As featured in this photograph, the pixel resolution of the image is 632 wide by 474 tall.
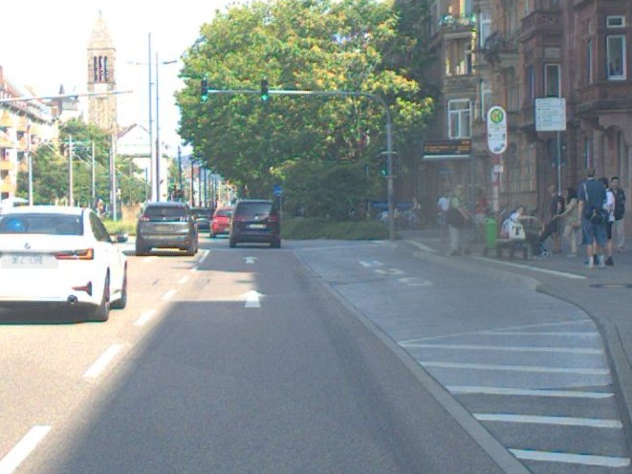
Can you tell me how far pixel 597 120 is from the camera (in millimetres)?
55022

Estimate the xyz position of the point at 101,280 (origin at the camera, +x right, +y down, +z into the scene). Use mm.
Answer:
(-2642, 511, 18991)

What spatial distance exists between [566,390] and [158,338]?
243 inches

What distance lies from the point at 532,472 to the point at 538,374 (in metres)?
4.39

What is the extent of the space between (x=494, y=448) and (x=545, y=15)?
180 feet

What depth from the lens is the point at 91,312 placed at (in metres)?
19.2

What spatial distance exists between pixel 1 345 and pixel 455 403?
21.0ft

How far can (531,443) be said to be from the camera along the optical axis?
9.83 m

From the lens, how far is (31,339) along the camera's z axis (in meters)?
17.0

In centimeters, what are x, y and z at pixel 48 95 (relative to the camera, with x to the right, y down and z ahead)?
(-1000, -505, 5748)

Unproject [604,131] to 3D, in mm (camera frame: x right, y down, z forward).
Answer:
(10285, -3590, 55033)

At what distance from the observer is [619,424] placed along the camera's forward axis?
10.5 m

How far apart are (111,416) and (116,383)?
2.12m

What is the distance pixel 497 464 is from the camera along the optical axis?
29.8ft

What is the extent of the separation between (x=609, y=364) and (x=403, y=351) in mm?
2725

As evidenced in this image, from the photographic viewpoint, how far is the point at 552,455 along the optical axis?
30.9 feet

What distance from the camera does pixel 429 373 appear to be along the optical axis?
1385 centimetres

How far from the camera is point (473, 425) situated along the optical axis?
1064 centimetres
